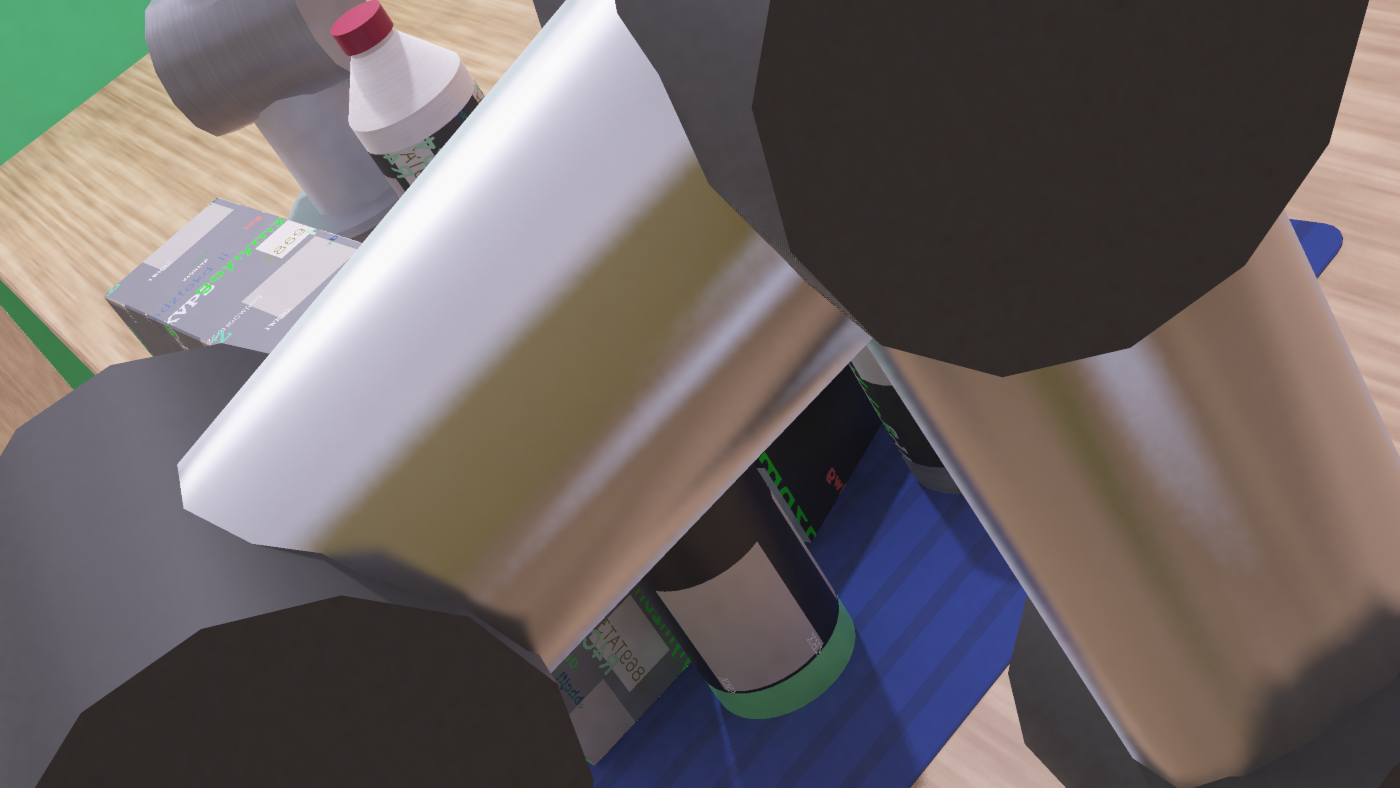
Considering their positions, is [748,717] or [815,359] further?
[748,717]

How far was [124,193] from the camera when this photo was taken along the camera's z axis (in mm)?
1495

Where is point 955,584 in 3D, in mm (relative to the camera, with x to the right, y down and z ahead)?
(95, 71, 769)

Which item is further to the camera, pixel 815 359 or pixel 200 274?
pixel 200 274

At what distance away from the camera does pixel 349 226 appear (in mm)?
1179

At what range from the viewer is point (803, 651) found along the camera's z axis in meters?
0.748

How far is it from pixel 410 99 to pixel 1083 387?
0.754 m

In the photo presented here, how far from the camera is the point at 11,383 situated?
11.070ft

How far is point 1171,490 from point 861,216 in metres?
0.102

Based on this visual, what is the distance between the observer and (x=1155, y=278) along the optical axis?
32.3cm

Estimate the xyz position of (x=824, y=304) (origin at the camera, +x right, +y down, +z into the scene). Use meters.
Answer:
(0.020, -0.015, 0.337)

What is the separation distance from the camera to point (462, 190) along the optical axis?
0.344 metres

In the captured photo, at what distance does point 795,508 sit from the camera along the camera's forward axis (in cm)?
81.8

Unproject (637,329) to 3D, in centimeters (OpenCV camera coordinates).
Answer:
(-1.0, -1.0, 33.2)

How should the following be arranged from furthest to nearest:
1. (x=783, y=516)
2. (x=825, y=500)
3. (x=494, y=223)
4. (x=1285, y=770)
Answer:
(x=825, y=500)
(x=783, y=516)
(x=1285, y=770)
(x=494, y=223)

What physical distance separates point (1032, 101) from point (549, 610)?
125 mm

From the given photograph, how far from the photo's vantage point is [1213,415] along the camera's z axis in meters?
0.362

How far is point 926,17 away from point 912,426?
506mm

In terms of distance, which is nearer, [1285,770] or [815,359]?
[815,359]

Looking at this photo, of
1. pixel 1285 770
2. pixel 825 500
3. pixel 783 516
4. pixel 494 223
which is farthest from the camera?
pixel 825 500

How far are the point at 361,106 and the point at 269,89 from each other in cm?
9.2

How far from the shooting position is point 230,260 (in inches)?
30.69

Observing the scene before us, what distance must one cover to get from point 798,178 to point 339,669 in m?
0.119
